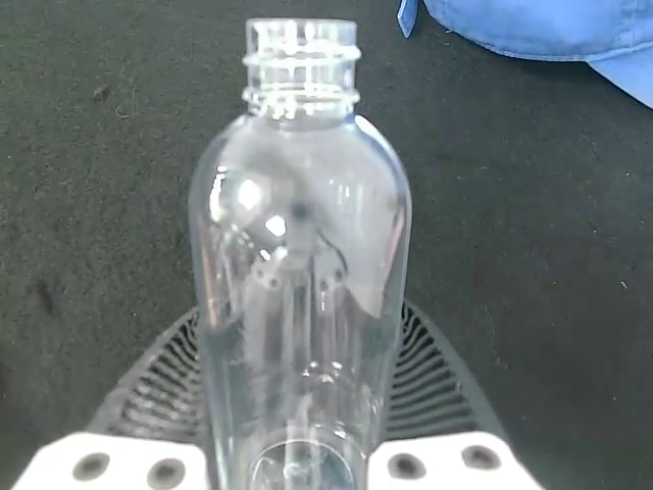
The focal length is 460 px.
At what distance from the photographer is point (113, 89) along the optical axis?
0.911ft

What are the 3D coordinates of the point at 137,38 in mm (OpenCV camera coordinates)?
(-113, -125, 287)

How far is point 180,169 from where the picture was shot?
255mm

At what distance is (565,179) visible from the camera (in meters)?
0.23

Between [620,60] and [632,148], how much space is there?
0.04m

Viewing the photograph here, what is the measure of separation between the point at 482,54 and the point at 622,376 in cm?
17.2

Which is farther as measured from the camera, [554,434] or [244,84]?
[244,84]

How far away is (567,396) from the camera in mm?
199

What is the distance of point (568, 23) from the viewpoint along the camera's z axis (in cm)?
20.7

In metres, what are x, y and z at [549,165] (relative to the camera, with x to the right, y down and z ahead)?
(0.113, -0.037, 0.228)

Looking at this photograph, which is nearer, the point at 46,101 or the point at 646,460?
the point at 646,460

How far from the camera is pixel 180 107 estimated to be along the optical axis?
0.877ft

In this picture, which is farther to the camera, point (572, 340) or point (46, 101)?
point (46, 101)

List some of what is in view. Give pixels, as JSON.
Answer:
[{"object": "uncapped bottle", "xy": [302, 265]}]

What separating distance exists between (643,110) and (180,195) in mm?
240

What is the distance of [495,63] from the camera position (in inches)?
9.74

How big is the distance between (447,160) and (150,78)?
18.0 centimetres

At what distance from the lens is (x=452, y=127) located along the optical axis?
0.789 feet
